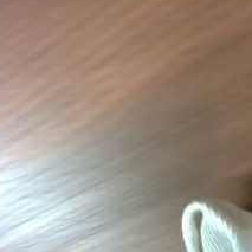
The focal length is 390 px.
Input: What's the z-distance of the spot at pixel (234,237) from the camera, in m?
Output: 0.09 metres
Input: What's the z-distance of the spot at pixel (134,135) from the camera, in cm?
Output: 11 centimetres
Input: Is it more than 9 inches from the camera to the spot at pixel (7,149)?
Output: No
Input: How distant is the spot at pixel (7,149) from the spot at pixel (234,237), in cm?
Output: 7 centimetres
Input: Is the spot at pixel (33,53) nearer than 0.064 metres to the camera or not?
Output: No
